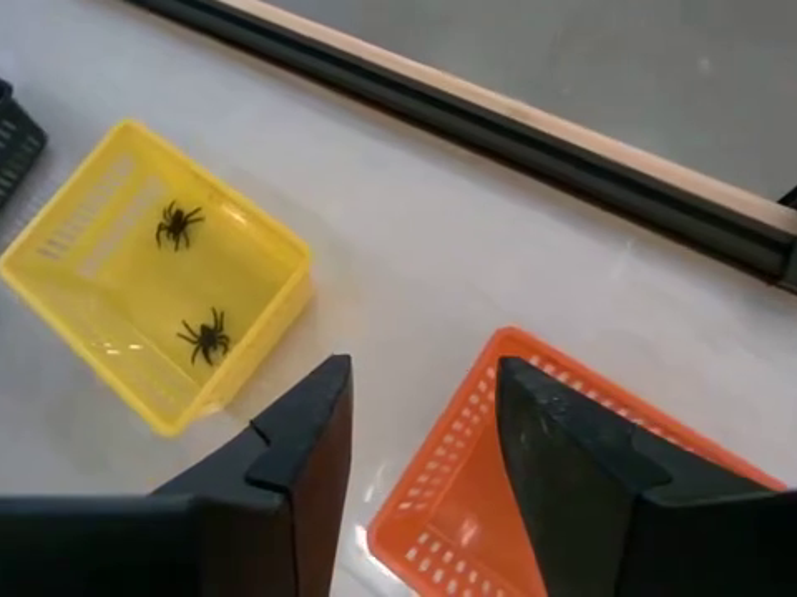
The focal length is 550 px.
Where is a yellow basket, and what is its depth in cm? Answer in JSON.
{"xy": [107, 249], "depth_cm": 33.7}
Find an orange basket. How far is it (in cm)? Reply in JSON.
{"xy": [477, 501], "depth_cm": 26.9}
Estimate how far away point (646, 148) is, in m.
1.158
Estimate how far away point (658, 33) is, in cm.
123.0
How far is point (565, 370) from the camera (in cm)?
23.4
